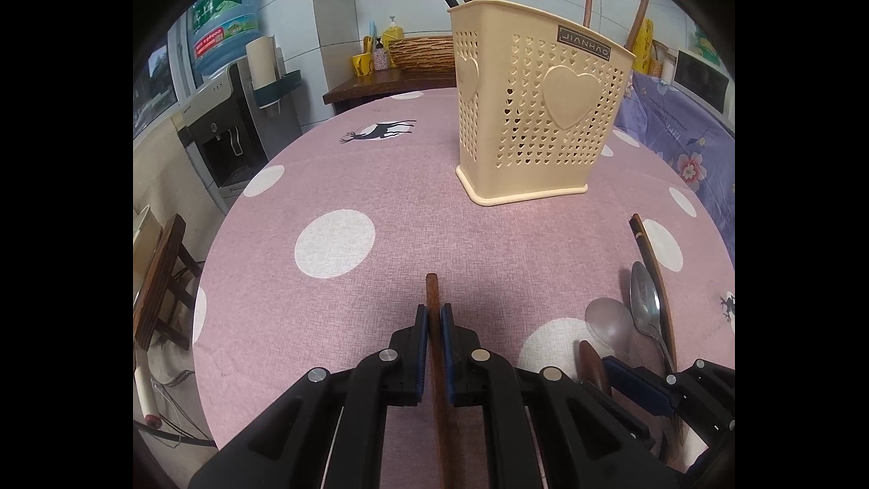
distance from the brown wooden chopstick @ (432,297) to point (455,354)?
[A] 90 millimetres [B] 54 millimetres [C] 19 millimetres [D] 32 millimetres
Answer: [B]
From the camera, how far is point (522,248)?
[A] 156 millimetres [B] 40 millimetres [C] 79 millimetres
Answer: [A]
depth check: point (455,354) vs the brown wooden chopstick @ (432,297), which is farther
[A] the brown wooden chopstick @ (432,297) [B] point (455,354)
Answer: [A]
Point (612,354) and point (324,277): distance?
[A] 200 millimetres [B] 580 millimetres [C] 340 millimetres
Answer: [A]
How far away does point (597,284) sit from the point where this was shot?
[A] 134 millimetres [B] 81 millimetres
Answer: [A]
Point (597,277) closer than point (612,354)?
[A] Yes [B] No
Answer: [B]
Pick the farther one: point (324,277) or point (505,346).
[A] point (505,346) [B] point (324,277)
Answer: [B]
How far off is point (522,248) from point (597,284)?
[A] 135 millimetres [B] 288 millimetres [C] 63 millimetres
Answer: [C]
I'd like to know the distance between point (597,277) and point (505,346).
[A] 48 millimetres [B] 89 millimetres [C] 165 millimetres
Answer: [B]
